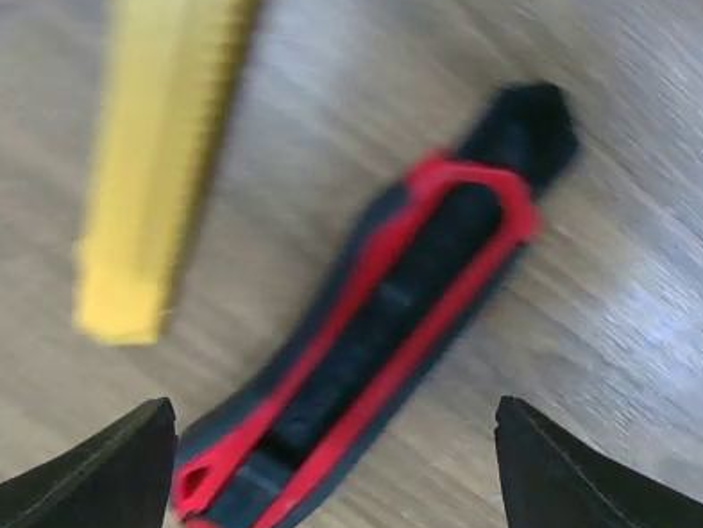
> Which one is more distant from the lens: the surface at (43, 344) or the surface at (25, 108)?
The surface at (43, 344).
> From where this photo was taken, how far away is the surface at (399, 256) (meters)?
About 0.145 meters.
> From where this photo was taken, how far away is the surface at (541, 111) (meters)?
About 0.130 meters.
